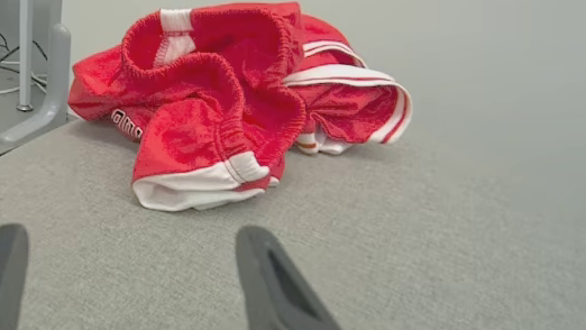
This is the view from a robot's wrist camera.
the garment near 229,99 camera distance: 0.33 metres
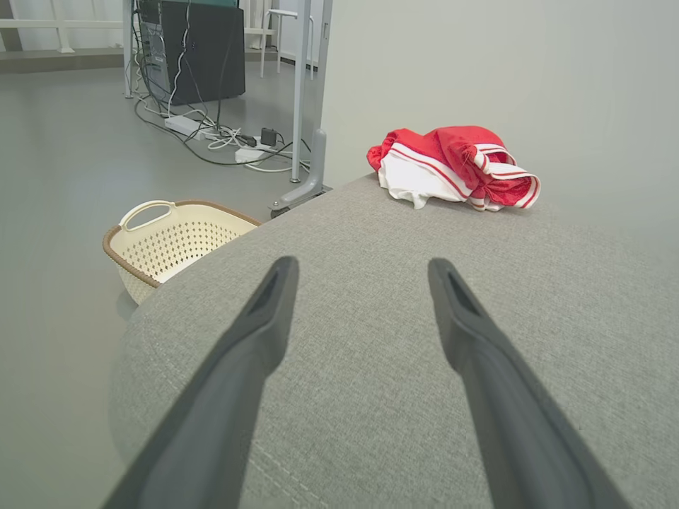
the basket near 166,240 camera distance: 0.79 metres
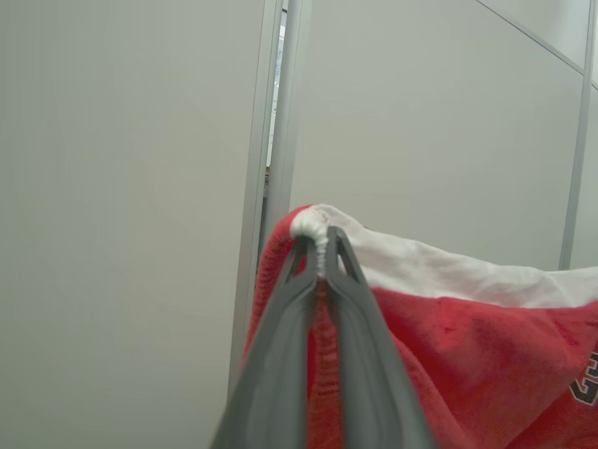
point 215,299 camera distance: 0.48 metres
